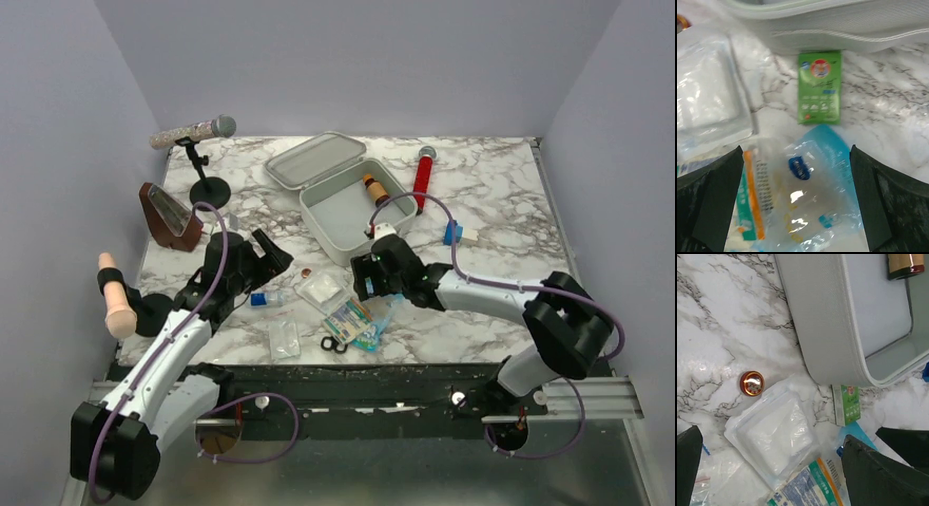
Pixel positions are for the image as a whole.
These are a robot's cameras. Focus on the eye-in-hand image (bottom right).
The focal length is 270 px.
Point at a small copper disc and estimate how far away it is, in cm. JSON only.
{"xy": [752, 383], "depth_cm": 27.1}
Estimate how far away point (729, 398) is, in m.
0.266
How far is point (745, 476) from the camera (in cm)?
28.5
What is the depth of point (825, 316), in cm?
25.8
